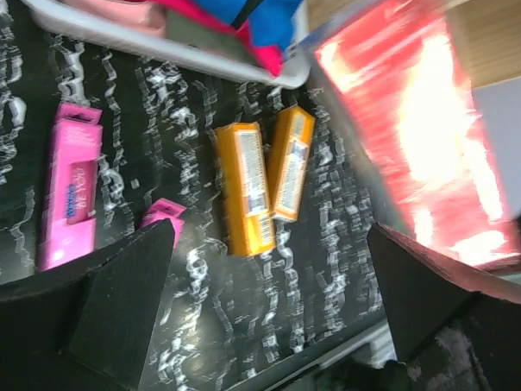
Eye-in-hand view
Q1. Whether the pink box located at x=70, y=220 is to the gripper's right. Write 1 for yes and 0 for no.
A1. 0

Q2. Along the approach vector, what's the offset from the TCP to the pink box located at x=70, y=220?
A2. 4.0 inches

